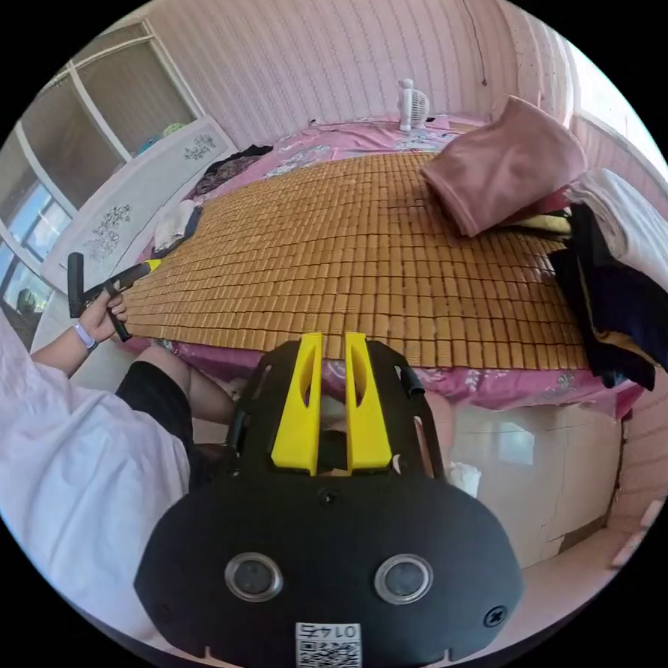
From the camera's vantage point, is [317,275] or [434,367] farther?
[317,275]

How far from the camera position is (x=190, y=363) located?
516 millimetres

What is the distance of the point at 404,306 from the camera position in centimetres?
34.5

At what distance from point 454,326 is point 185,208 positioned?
1175mm

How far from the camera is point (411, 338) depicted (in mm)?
316

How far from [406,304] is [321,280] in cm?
17.2

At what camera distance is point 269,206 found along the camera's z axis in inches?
25.00

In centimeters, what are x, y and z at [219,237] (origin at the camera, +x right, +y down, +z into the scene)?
(-40.3, -34.0, 63.2)

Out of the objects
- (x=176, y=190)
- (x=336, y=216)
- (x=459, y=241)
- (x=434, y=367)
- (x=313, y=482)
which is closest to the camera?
(x=313, y=482)

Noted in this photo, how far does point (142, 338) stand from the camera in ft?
1.78

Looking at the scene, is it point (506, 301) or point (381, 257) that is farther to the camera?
point (381, 257)

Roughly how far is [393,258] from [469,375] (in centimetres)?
25.7

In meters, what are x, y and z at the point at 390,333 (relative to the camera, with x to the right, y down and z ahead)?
(0.091, -0.001, 0.328)

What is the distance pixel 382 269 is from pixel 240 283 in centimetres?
33.2

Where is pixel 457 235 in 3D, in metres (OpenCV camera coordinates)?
(0.267, -0.212, 0.380)

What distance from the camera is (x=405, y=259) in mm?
384

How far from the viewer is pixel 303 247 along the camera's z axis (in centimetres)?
47.3

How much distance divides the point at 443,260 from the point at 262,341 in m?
0.38

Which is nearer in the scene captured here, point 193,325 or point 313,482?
point 313,482

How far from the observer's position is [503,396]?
0.963ft

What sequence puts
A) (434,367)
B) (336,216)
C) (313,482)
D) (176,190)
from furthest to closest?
(176,190)
(336,216)
(434,367)
(313,482)

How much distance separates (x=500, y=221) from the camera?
0.938 feet

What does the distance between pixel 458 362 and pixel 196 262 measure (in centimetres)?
78.0
